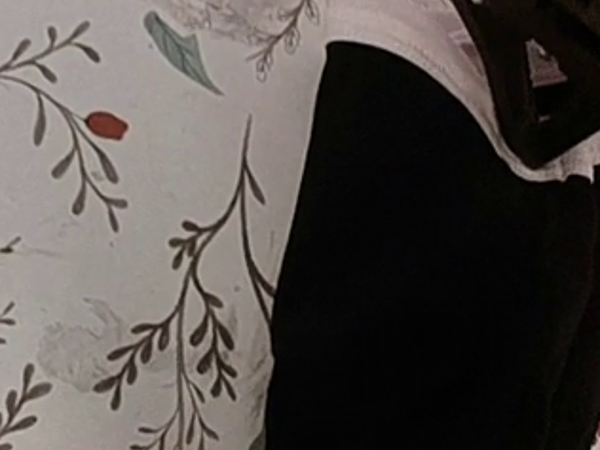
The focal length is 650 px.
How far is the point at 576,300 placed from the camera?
167 millimetres

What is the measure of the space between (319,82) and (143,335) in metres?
0.089

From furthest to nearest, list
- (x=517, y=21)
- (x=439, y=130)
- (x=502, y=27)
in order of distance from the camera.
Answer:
(x=439, y=130) → (x=502, y=27) → (x=517, y=21)

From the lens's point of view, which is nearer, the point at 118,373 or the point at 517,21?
the point at 517,21

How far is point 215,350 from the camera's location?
0.162 m

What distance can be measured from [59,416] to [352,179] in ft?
0.312

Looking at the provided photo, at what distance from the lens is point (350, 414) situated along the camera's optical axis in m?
0.156

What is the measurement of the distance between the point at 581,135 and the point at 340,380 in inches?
3.29

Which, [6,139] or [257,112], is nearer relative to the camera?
[6,139]

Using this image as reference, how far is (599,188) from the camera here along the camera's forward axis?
0.181 meters

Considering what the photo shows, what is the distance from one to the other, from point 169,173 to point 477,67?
8.9cm

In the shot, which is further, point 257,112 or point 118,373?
point 257,112

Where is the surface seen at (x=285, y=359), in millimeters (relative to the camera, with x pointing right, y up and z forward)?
(-3, -35, 164)

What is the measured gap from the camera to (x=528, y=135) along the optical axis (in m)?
0.170

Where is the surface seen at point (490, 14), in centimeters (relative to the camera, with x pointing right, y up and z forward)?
(4.7, 5.0, 14.7)

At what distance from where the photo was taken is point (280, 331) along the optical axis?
0.167 m

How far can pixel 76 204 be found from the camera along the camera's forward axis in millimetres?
158

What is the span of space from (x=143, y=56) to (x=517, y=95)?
0.339 ft

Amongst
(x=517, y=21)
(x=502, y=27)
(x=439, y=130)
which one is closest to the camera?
(x=517, y=21)

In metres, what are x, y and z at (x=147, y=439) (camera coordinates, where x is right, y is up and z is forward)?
(-0.036, -0.054, 0.151)

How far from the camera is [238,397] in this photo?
0.161 m

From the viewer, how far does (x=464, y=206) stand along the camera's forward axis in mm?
170

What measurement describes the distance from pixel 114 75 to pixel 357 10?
0.069 metres
